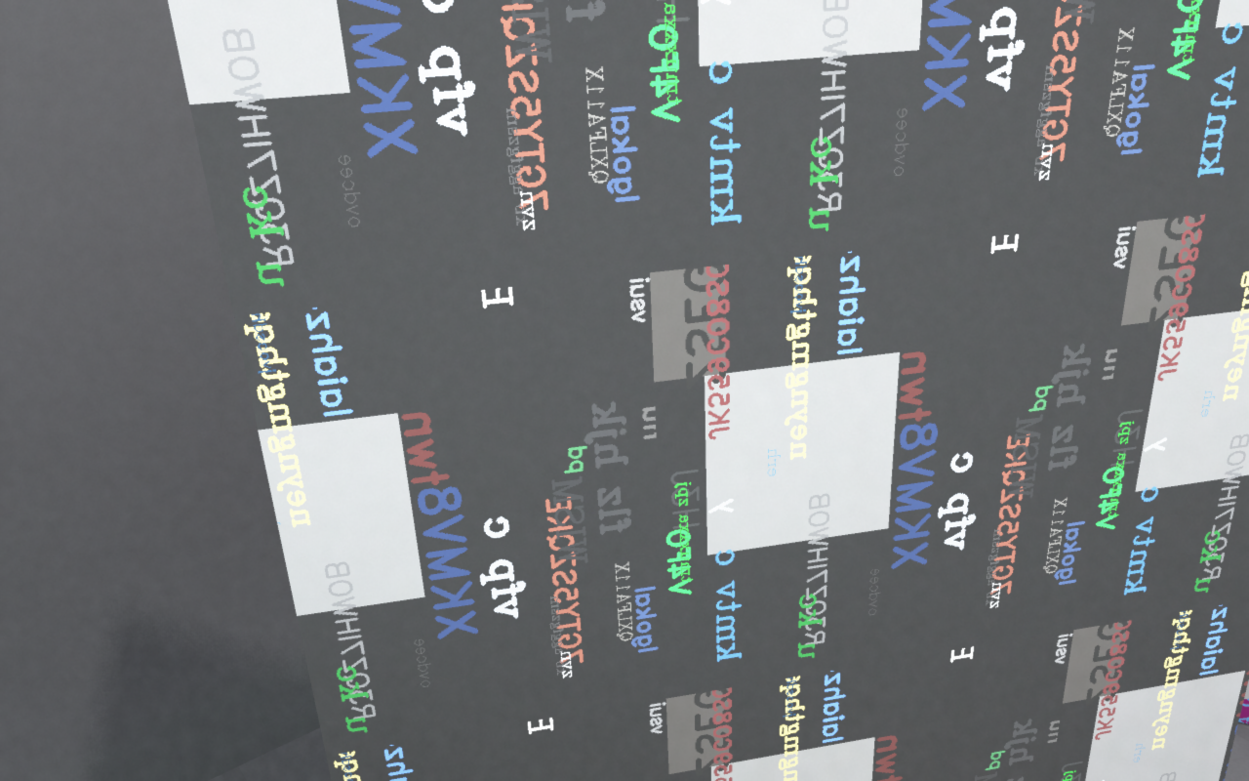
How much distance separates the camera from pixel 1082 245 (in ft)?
0.58

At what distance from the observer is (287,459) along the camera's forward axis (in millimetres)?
166

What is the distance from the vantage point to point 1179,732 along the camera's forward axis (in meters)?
0.23

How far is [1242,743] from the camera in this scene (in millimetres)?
310

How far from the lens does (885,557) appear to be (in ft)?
0.64

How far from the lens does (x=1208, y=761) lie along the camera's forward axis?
0.775 ft

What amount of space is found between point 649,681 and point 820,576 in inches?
1.46

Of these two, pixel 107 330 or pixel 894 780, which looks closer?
pixel 894 780

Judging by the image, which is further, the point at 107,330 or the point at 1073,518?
the point at 107,330

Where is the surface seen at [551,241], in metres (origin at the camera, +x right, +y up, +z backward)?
(-0.011, 0.022, -0.160)

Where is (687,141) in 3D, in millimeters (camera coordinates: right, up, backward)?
(9, 37, -158)

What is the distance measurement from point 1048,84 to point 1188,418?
7.2cm

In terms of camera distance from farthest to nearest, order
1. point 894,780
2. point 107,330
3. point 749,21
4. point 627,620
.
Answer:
1. point 107,330
2. point 894,780
3. point 627,620
4. point 749,21

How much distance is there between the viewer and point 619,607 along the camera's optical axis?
189 millimetres

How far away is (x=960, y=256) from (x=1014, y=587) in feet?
0.23

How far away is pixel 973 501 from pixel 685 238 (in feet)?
0.25

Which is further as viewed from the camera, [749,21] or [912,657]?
[912,657]

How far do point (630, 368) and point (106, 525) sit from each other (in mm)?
249

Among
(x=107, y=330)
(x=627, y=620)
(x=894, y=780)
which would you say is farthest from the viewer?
(x=107, y=330)

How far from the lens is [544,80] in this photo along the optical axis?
0.15 meters

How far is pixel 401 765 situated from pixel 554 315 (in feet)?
0.30

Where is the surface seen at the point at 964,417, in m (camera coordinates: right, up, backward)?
(0.060, -0.005, -0.187)

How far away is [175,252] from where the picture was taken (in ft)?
1.10
